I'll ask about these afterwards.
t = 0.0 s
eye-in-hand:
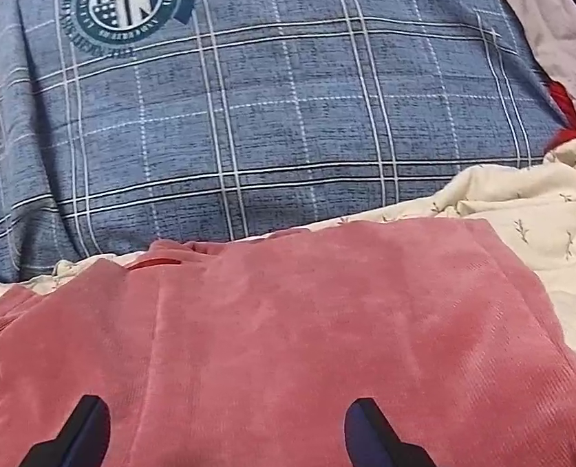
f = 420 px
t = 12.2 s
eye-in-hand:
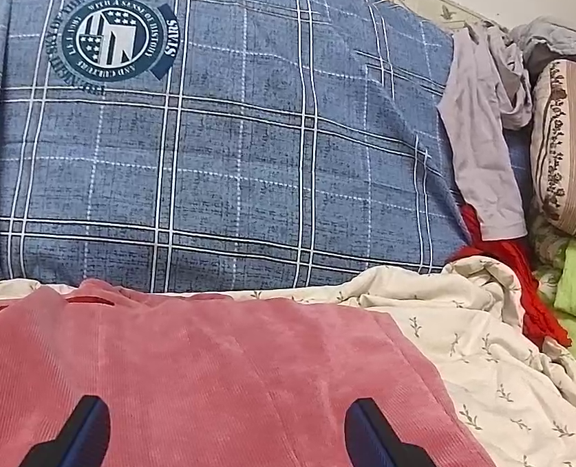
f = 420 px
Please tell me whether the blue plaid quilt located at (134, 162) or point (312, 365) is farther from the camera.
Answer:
blue plaid quilt located at (134, 162)
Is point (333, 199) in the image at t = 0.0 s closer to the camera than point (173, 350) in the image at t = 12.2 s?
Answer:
no
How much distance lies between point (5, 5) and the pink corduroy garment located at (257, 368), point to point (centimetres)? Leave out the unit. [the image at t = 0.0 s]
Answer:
52.0
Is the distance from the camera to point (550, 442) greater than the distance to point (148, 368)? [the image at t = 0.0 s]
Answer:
no
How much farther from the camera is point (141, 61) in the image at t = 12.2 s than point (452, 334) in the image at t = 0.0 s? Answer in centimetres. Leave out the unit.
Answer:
24.7
